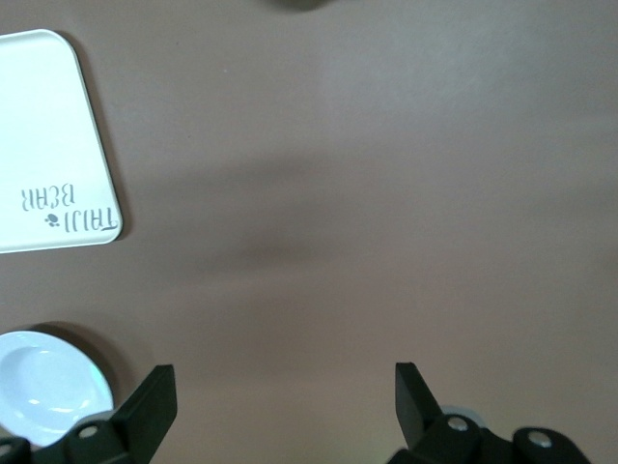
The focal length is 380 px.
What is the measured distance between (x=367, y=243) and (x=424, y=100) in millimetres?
183

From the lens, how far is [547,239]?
1.496ft

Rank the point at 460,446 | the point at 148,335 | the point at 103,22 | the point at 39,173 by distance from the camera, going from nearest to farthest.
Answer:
the point at 460,446
the point at 103,22
the point at 39,173
the point at 148,335

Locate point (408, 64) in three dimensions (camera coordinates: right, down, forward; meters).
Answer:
(0.108, -0.188, 0.413)

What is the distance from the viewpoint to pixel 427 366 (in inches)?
20.80

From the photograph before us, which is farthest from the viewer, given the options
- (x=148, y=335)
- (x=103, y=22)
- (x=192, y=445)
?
(x=192, y=445)

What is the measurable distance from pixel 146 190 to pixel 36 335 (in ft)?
0.93

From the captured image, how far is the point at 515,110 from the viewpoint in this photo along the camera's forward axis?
16.37 inches

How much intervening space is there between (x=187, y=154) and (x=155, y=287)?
20.1cm

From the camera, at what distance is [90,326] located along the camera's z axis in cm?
57.0

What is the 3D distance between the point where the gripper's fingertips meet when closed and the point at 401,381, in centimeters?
5.2

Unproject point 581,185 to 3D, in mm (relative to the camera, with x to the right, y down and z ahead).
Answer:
(316, -57, 432)

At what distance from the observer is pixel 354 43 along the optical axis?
0.41m

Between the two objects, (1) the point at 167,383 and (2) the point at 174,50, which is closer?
(1) the point at 167,383

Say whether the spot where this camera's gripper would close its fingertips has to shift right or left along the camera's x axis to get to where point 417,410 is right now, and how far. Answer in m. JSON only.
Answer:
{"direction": "right", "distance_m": 0.044}

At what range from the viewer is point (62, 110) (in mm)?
468

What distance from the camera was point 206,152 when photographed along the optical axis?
468 mm

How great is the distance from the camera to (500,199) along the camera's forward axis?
44.7cm

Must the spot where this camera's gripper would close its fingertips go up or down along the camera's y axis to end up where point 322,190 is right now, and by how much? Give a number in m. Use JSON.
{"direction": "up", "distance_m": 0.113}

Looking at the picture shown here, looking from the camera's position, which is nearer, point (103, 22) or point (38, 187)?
point (103, 22)

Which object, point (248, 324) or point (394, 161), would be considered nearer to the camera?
point (394, 161)

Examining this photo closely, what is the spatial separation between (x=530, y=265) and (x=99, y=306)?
1.982ft

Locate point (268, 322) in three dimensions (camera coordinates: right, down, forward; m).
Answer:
(-0.061, 0.127, 0.534)

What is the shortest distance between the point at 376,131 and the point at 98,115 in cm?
34.7

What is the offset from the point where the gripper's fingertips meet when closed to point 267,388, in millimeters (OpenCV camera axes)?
(-56, 176, 406)

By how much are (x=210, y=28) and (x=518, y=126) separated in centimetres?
36.8

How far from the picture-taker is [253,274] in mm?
513
